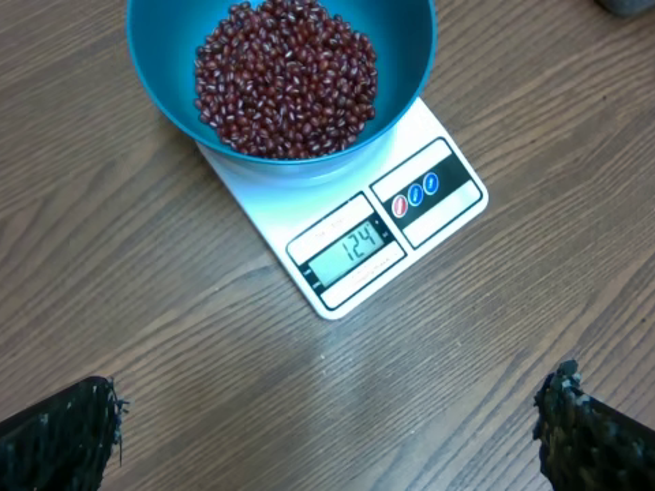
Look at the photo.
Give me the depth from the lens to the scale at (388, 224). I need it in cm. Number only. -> 30.9
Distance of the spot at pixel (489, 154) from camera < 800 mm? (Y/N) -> Y
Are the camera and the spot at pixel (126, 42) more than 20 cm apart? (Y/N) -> Y
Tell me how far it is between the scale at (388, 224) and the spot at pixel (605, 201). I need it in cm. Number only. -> 18.0
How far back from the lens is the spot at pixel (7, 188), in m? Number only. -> 0.314
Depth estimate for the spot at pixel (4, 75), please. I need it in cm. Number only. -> 33.0
